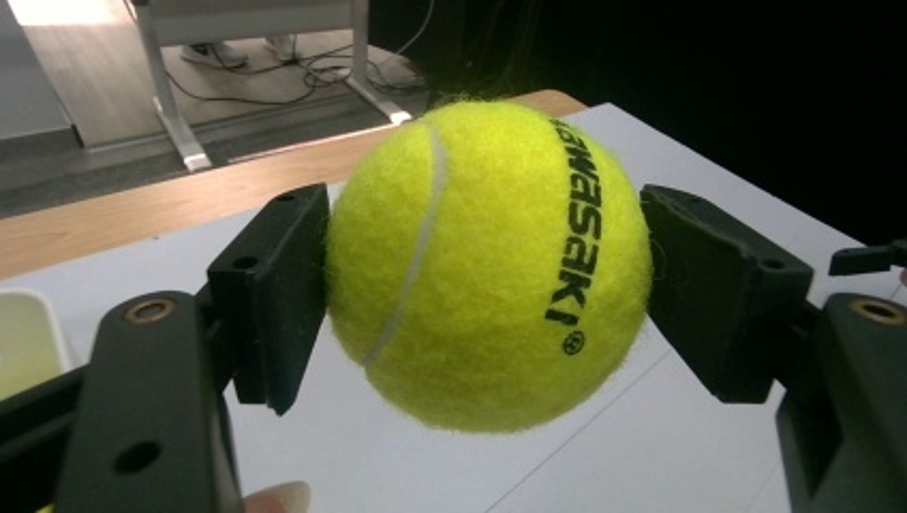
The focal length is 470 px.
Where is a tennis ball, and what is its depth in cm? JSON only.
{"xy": [488, 259], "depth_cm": 6.5}
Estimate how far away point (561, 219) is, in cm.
6.6
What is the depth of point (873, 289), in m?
0.45
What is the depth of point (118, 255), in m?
0.34
